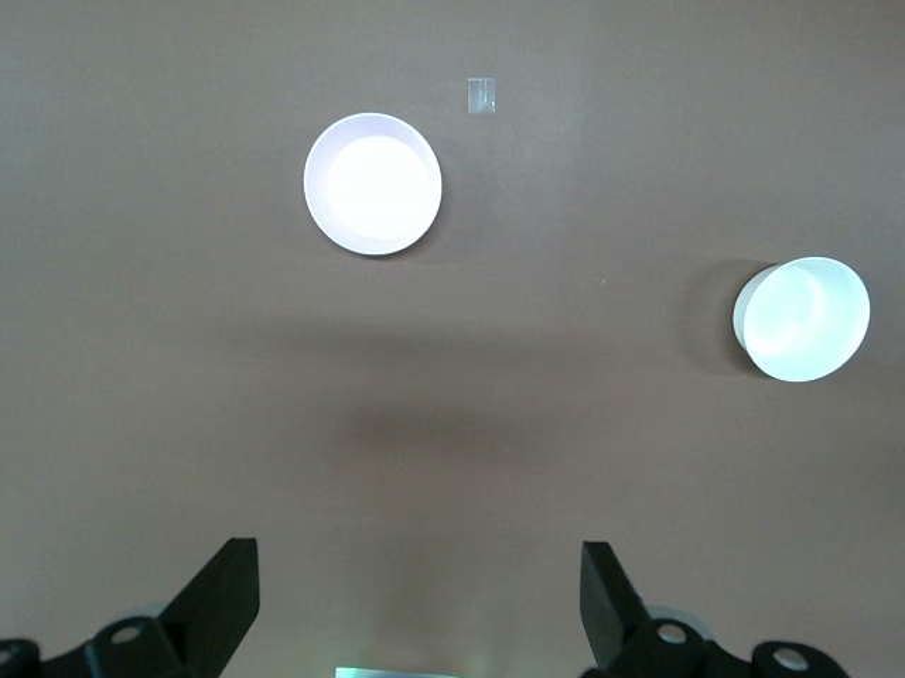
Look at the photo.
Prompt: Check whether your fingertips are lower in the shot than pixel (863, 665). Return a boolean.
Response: False

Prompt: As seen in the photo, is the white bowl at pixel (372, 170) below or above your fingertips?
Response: Above

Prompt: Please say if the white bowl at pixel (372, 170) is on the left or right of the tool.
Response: Left

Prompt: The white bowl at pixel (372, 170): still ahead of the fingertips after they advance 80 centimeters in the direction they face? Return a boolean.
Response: False

